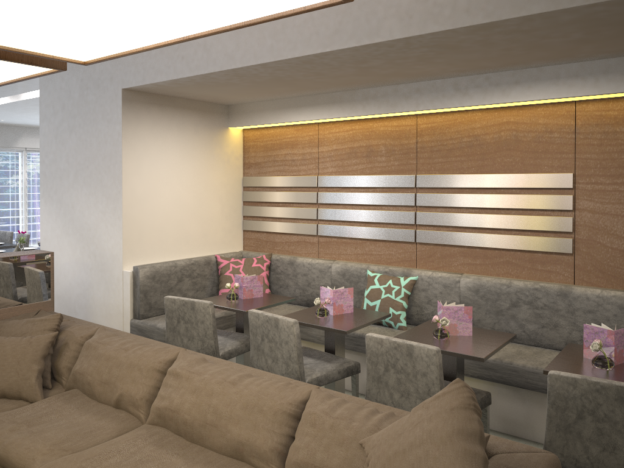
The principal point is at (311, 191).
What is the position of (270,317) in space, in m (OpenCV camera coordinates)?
(-0.22, 0.67, 2.89)

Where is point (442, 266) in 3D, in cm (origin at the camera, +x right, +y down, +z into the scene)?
(94, 54, 388)

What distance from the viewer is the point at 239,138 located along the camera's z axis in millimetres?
5028

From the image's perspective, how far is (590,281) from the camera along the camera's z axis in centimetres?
330

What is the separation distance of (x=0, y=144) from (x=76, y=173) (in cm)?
615

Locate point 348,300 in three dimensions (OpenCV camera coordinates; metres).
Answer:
(0.23, 0.68, 3.39)

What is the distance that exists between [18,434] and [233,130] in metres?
3.15

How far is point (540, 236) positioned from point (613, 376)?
4.32ft

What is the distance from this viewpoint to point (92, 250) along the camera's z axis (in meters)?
4.30

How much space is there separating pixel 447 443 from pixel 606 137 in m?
2.50

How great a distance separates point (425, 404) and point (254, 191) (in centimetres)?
357

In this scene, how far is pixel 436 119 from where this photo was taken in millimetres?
3896

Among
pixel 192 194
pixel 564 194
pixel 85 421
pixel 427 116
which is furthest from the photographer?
pixel 192 194

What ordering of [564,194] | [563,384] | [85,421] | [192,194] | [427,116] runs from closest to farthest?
[563,384], [85,421], [564,194], [427,116], [192,194]

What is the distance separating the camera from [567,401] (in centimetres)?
200

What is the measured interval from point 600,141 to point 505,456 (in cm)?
226

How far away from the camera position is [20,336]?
2934 mm

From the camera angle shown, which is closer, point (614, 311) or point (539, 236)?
point (614, 311)

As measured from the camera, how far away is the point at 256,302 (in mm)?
3687

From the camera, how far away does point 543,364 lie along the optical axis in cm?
301

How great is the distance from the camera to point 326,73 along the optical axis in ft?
11.4

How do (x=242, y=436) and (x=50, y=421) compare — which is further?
(x=50, y=421)

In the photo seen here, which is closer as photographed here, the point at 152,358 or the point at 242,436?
the point at 242,436
